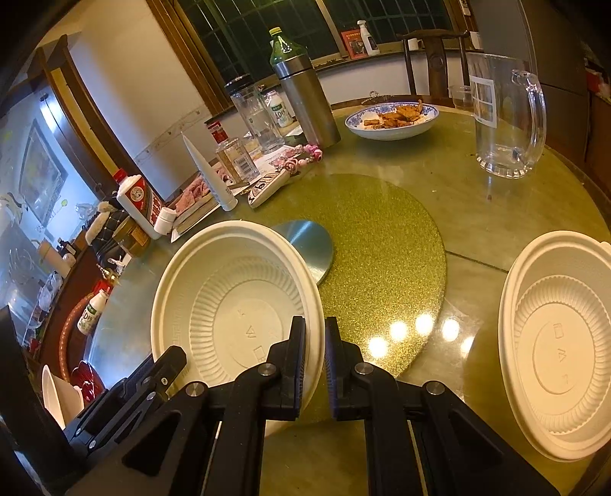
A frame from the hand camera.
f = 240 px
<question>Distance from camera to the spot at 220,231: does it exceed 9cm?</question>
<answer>Yes.</answer>
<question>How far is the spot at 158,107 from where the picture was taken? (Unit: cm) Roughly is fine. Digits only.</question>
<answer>115</answer>
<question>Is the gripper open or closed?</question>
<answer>It is open.</answer>
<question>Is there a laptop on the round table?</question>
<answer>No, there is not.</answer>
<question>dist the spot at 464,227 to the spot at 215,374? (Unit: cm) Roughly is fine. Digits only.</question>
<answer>28</answer>
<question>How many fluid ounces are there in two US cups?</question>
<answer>16 fluid ounces</answer>
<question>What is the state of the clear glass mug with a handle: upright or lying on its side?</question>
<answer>The clear glass mug is standing upright.</answer>
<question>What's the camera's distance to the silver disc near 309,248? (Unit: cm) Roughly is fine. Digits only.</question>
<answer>25</answer>
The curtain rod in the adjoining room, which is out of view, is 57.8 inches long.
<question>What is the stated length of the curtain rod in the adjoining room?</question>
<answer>The curtain rod is stated to be 57.8 inches long.</answer>
